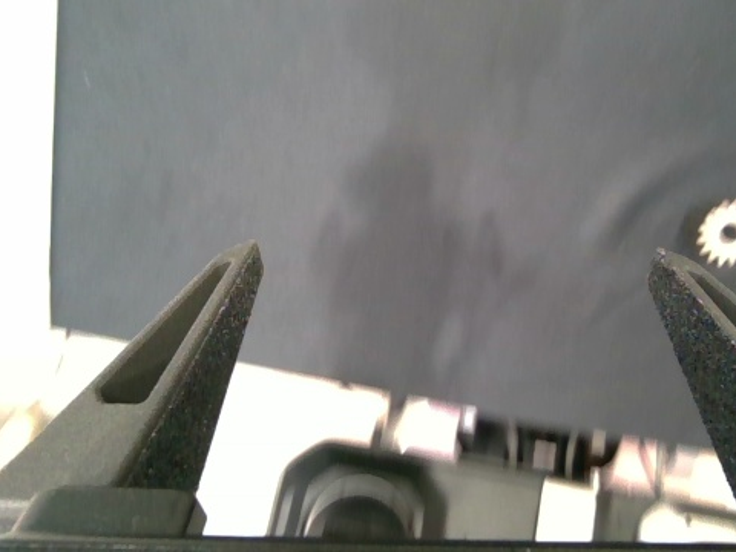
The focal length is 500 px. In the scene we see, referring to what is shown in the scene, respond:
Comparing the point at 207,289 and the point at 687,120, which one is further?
the point at 687,120

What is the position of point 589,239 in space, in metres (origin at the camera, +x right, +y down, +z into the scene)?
(0.161, -0.026, 0.346)

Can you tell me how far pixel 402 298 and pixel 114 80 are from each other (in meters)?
0.244

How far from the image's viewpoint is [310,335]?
1.245 ft

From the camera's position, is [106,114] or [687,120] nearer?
[687,120]

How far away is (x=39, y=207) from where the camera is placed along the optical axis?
37.1 centimetres

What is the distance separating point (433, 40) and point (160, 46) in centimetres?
17.9

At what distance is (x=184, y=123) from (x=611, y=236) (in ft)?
1.011

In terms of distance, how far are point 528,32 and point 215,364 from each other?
1.022ft

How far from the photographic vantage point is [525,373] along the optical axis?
37.4cm

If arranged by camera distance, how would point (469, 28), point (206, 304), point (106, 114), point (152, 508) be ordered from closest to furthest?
point (152, 508), point (206, 304), point (469, 28), point (106, 114)

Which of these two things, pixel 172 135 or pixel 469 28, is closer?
pixel 469 28

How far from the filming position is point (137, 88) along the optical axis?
1.131 ft

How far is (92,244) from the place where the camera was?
37.4 cm

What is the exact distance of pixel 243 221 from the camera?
0.362m

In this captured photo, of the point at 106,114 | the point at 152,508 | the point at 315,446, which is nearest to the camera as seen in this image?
the point at 152,508

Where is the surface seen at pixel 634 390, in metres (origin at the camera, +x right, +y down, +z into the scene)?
(0.208, 0.089, 0.369)

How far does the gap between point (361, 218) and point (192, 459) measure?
0.277m

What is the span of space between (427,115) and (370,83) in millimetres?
43

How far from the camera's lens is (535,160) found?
33.6cm

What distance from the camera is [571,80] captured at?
32.2 centimetres

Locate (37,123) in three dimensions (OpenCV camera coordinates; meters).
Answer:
(-0.222, -0.103, 0.356)

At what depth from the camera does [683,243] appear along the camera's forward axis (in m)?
0.340
